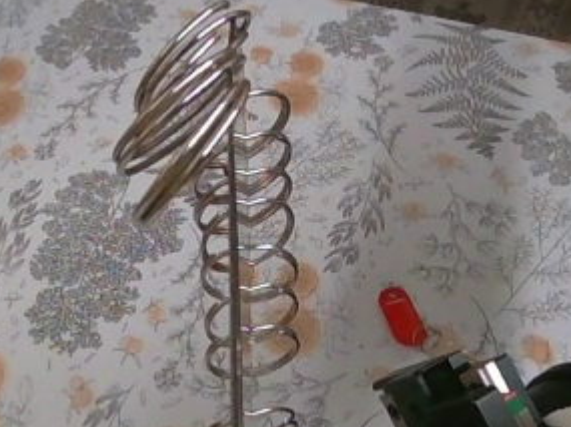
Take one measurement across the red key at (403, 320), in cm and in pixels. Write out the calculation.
Real span ≈ 4.6 cm
Edges: (386, 287), (417, 346)
Span in the image = √((417 - 386)² + (346 - 287)²) = 67 px
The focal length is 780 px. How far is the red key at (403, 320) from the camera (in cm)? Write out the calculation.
Distance = focal length × real span / span in the image = 780 × 4.6 / 67 = 53.6 cm
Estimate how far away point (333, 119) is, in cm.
62.4
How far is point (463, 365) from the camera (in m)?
0.219
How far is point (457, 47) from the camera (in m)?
0.670
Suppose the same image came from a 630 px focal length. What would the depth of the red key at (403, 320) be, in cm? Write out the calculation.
Distance = focal length × real span / span in the image = 630 × 4.6 / 67 = 43.3 cm
